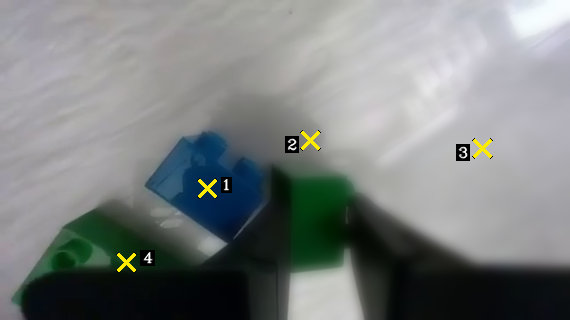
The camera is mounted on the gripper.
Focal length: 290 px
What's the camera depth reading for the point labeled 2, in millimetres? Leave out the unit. 123
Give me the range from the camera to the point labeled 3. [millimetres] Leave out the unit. 134
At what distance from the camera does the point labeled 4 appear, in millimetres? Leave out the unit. 100
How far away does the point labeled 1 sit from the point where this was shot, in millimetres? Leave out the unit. 96
